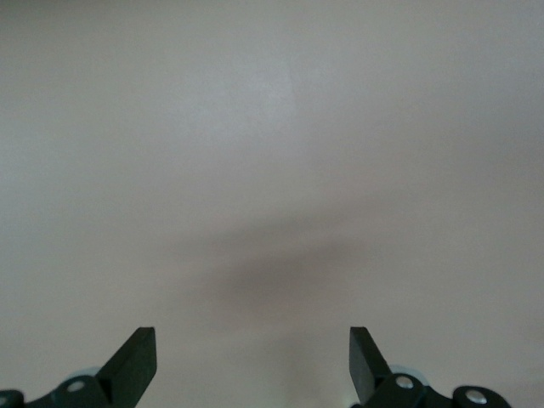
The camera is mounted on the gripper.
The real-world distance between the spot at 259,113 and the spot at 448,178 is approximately 34.5 cm.
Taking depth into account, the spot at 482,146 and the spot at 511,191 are 9.9 cm apart.
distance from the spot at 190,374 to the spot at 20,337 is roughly 32.5 cm
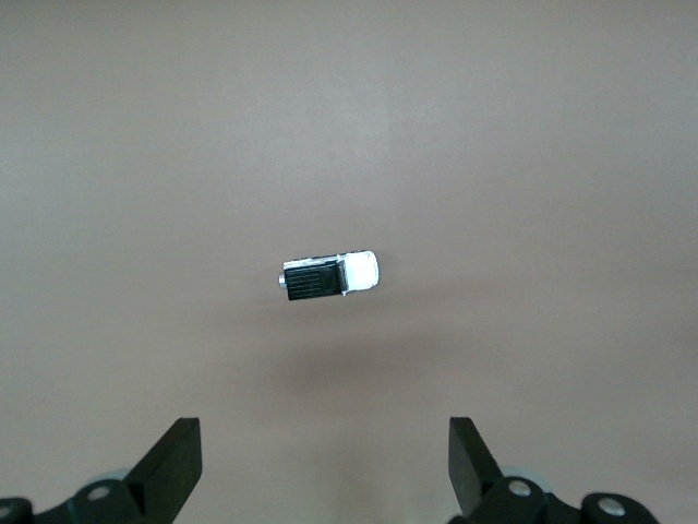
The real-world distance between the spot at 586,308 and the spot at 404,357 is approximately 26.7 cm.
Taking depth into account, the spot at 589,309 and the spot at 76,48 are 77.6 cm apart.
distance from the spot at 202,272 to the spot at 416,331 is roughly 31.3 cm
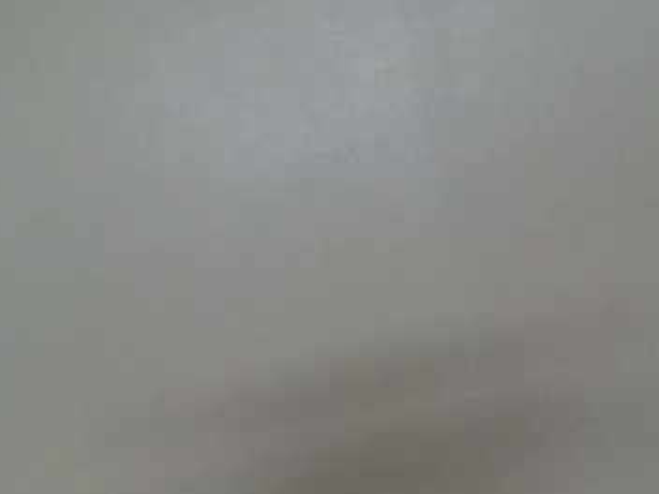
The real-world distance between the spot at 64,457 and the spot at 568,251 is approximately 44.1 cm.
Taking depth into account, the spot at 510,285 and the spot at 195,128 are 27.2 cm apart.
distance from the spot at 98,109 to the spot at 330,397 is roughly 28.6 cm
